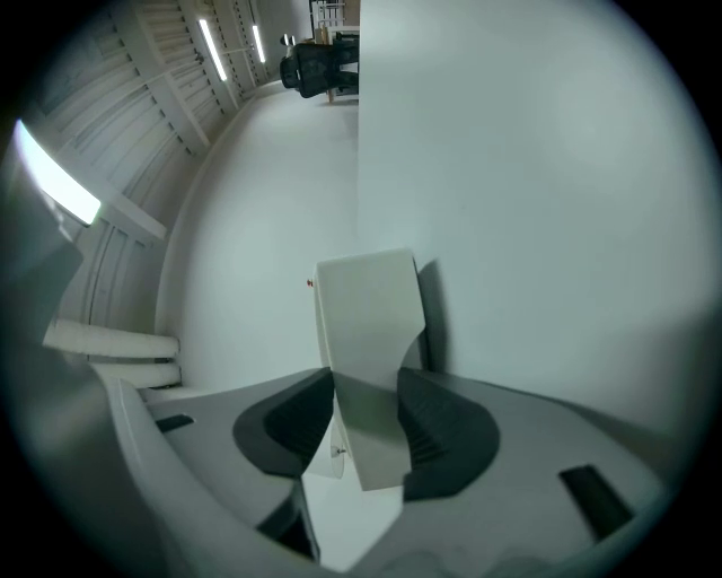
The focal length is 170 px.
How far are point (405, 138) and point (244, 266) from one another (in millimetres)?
1259

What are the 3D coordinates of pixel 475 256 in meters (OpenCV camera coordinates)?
(0.056, -0.014, 0.074)

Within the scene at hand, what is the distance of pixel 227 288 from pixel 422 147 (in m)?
1.349

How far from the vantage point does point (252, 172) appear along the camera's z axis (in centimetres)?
119.0

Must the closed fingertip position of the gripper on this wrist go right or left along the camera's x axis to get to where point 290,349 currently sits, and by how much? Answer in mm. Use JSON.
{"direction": "left", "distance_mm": 429}

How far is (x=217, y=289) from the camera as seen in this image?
1.005 metres

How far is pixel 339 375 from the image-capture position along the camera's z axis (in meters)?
0.105

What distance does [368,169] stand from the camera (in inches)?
10.58

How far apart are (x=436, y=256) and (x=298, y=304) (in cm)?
100.4

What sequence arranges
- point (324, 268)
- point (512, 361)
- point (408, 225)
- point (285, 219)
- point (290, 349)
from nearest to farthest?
point (512, 361) → point (324, 268) → point (408, 225) → point (290, 349) → point (285, 219)

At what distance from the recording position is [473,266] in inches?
3.02

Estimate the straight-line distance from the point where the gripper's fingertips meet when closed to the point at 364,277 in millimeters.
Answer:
60

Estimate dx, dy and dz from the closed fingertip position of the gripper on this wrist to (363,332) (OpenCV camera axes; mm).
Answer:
(8, -22, 2)

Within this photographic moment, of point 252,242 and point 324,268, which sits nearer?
point 324,268

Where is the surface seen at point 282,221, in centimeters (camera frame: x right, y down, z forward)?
(-57.0, -45.7, 110.8)

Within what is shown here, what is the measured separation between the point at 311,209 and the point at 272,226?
0.310m

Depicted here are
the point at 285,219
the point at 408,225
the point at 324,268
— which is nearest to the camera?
the point at 324,268

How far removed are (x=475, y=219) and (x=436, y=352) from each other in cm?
10.8

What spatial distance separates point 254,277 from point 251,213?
1.714 feet

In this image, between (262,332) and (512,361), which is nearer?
(512,361)

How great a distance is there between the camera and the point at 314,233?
1.102 m

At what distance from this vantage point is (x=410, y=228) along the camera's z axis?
0.147 m

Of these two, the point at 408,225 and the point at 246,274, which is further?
the point at 246,274

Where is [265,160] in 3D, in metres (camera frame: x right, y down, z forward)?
(-0.874, -1.131, 1.209)

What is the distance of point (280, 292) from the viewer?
1.010 m

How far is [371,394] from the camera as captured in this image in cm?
10.5

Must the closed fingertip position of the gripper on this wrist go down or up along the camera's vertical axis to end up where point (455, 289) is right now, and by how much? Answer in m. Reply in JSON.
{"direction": "up", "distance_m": 0.051}
